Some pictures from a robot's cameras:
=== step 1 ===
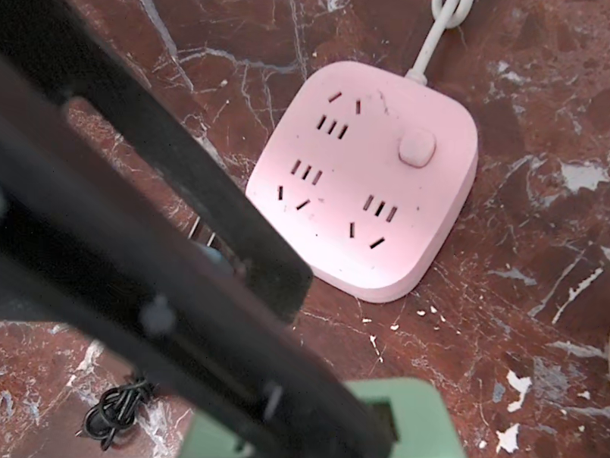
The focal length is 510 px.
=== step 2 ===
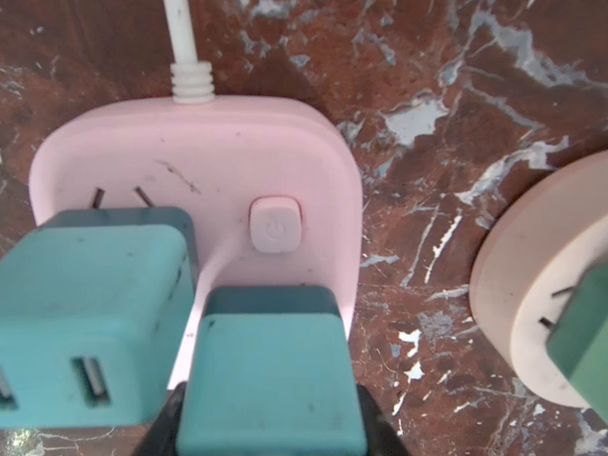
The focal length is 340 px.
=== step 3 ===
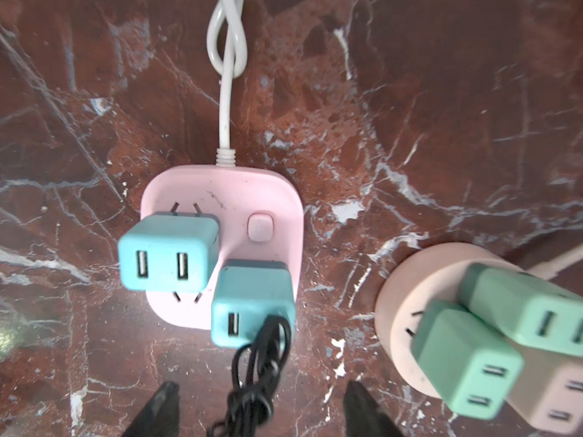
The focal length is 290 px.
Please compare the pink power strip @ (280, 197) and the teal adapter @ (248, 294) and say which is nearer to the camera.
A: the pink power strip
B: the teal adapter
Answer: B: the teal adapter
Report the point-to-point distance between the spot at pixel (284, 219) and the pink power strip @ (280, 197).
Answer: 0.5 in
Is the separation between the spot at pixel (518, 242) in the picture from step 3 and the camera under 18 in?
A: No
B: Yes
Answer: B: Yes
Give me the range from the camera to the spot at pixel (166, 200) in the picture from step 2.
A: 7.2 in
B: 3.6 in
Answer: B: 3.6 in
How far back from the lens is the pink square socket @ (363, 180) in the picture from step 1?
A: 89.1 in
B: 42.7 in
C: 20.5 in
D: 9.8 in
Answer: D: 9.8 in
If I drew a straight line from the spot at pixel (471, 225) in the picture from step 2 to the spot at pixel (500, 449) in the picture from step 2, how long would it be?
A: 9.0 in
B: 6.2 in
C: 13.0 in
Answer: B: 6.2 in
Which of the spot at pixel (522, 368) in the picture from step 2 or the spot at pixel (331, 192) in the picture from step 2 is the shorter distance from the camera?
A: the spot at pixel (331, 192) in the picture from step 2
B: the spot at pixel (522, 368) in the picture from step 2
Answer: A: the spot at pixel (331, 192) in the picture from step 2
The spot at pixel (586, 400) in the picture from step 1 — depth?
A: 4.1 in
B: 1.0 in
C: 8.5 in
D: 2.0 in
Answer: C: 8.5 in
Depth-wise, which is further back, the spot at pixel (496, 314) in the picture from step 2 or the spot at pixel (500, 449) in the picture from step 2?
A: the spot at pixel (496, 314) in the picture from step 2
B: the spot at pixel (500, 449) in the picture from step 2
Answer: B: the spot at pixel (500, 449) in the picture from step 2
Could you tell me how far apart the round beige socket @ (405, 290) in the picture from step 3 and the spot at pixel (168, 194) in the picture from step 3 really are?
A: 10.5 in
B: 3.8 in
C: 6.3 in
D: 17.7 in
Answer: C: 6.3 in
